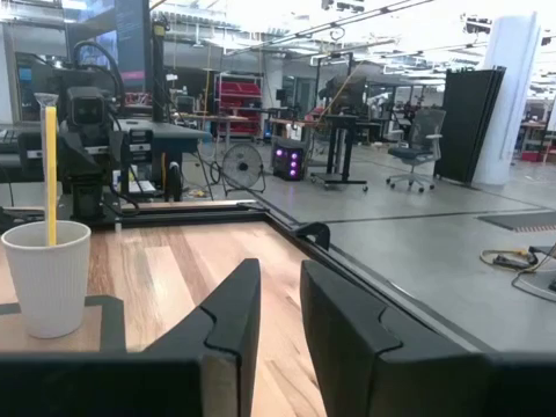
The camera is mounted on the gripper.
Is pixel <337, 92> more remote from the camera than pixel <528, 331>?
yep
dist pixel <266, 17> to pixel <426, 265>? A rough figure will do. Tell me briefly.
Around 4.5 meters.
need distance pixel <330, 59> to pixel <528, 331>
A rough figure will do. Tell me briefly.
~4.8 meters
Tell me the distance from the camera to pixel <266, 17>. A rough figure will do. Tell me briefly.
Depth: 5.7 meters.
Could you estimate how much farther pixel <426, 265> is from the camera than pixel <31, 257>? A rough figure will do. Tell me briefly.
Around 2.7 meters deeper.
How far does the camera sit from pixel <330, 59>? A rough figure will do. Answer in a sentence.
Pixel <330, 59> sits about 5.9 meters away.
please estimate depth for pixel <26, 227>
A rough figure will do. Tell me briefly.
Roughly 0.4 meters.
